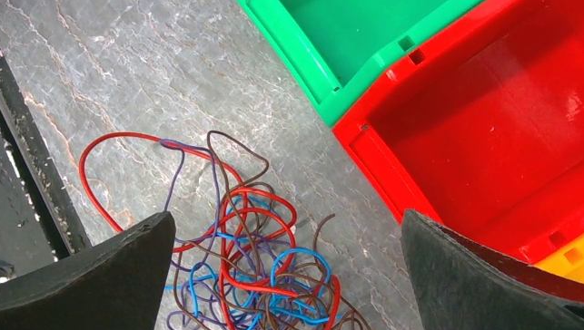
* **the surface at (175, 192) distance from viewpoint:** 30.5cm
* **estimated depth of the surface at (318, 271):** 28.2cm
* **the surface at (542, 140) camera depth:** 26.2cm
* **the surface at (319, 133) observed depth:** 29.0cm
